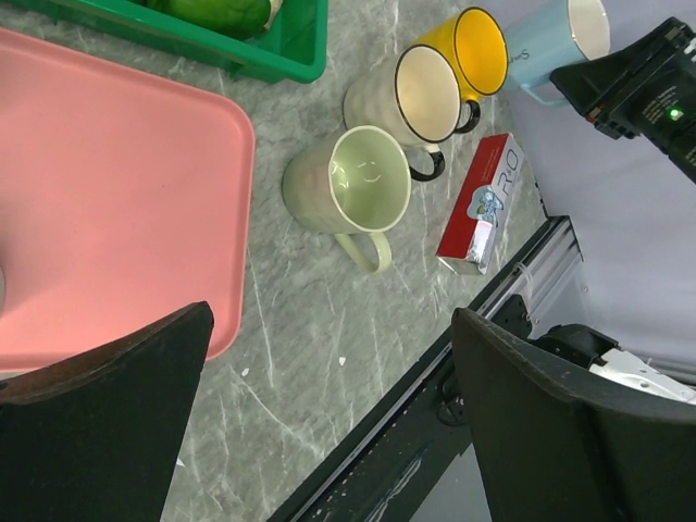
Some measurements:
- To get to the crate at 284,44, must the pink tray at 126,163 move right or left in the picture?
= right
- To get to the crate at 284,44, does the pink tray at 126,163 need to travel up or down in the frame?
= up
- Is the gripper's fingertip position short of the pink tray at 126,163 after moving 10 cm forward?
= yes
